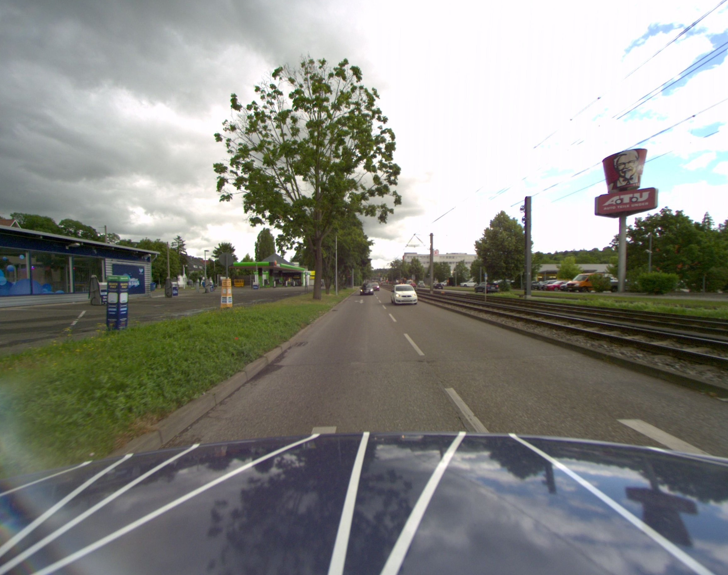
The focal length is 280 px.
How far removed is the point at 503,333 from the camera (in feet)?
29.8

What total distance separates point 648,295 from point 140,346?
35930 mm

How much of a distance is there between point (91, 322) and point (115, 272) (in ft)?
42.2

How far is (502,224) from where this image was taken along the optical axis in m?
40.5

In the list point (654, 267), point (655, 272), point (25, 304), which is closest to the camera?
point (25, 304)

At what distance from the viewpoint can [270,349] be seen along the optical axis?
6694 mm

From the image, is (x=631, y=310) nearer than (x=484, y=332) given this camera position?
No

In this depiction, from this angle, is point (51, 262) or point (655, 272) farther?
point (655, 272)

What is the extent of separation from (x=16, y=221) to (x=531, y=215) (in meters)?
67.3

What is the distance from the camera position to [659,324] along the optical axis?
33.2ft

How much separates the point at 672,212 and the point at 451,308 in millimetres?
29132

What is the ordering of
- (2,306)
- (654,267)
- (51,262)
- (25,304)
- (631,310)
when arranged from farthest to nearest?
(654,267) > (51,262) > (25,304) > (2,306) > (631,310)

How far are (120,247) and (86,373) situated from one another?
22.1m

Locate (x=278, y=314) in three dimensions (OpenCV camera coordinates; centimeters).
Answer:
(-351, 111, 1166)

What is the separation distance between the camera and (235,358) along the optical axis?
5467 mm

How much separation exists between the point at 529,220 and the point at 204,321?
21432 millimetres

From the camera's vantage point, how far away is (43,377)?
4.11 meters

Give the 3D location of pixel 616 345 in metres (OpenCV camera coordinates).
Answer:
(5.61, 1.29, 6.23)

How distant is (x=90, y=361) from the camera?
4.82 meters

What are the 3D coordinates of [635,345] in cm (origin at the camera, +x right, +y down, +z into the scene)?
(665, 144, 684)

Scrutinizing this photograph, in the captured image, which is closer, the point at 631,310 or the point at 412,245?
the point at 631,310

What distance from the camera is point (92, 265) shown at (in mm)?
25002

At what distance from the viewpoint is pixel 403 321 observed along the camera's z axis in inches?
507
